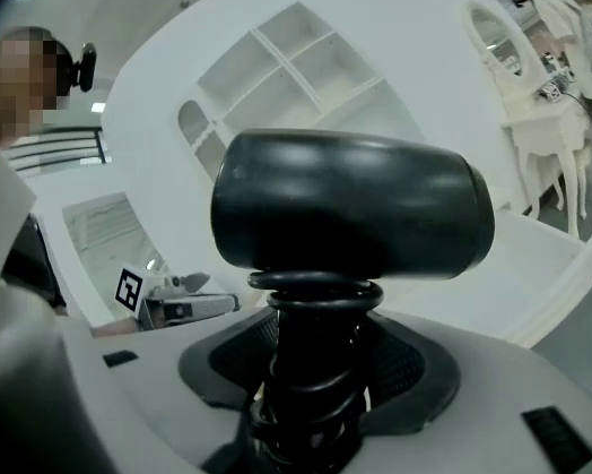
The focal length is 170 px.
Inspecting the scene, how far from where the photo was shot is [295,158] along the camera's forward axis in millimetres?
68

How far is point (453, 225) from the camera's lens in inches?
2.28

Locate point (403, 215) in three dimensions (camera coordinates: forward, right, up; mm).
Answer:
(62, 45, 8)

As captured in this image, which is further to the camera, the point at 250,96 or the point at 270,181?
the point at 250,96

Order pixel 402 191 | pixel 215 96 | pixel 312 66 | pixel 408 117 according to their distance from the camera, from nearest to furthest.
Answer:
pixel 402 191 < pixel 408 117 < pixel 312 66 < pixel 215 96

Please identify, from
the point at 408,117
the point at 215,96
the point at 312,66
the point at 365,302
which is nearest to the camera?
the point at 365,302

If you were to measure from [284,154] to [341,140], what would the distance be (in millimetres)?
27

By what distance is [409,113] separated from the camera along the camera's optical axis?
49.2 centimetres

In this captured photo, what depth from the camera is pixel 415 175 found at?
0.061 metres

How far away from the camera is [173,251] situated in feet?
5.032

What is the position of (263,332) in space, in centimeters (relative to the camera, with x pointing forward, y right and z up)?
(9.0, -1.9, -5.3)

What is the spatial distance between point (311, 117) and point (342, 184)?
3.178 ft

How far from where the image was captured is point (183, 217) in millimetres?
1321

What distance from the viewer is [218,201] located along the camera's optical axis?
0.237 ft

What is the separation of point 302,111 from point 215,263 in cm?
129.1

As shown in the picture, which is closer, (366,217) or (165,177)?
(366,217)

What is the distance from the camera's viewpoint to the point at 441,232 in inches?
2.37

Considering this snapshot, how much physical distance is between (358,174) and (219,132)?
0.906 metres

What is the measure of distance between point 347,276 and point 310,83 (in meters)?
1.068

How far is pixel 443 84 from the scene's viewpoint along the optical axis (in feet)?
1.302

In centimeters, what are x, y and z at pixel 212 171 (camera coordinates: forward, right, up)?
(81.3, -43.8, 33.1)
